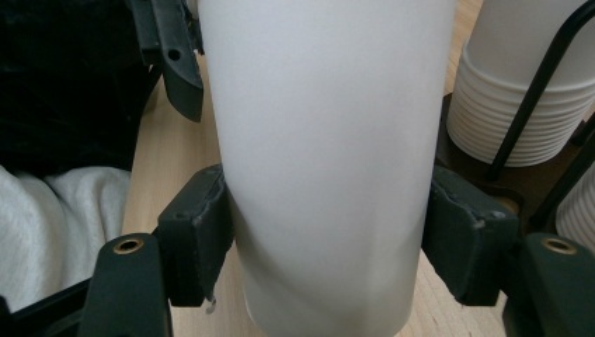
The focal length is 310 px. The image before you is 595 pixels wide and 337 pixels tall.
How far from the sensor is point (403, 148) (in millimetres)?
64

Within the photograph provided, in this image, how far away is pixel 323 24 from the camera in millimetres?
52

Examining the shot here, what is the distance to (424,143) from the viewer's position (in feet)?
0.223

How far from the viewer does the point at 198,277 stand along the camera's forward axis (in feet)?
0.221

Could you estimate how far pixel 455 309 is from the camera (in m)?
0.171

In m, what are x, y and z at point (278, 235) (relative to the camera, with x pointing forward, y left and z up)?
(0.074, 0.004, -0.016)

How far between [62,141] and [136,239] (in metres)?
0.301

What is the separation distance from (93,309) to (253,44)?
5.3 centimetres

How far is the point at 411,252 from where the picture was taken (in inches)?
3.23

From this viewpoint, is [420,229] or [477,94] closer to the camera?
[420,229]

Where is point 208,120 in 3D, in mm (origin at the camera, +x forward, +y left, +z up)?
(329, 95, 52)

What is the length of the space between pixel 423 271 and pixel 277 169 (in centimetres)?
16.0

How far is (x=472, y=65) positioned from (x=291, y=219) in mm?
170

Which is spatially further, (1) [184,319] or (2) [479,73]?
(1) [184,319]

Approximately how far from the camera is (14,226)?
0.684ft

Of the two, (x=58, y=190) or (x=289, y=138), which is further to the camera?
(x=58, y=190)

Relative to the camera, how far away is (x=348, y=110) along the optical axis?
0.189 feet

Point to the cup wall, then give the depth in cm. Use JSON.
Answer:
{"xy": [323, 141], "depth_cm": 6.1}
